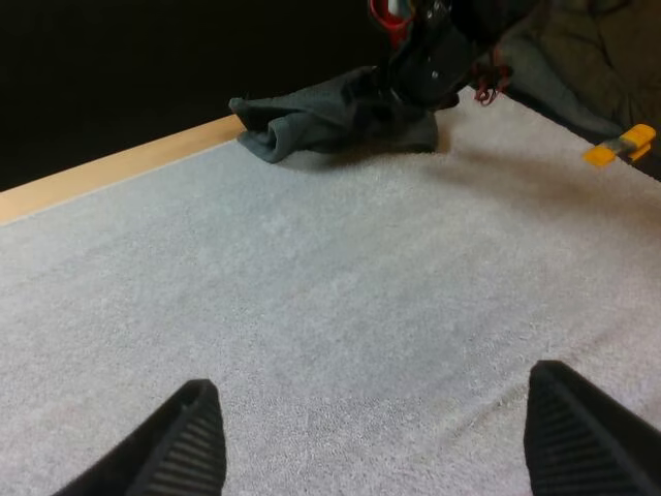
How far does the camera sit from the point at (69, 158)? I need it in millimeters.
714
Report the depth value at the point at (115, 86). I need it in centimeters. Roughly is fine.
73
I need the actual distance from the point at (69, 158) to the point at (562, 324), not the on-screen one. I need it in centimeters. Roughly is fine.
55
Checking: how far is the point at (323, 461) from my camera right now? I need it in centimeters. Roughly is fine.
45
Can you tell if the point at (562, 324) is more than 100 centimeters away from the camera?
No.
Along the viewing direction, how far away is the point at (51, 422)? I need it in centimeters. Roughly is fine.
46
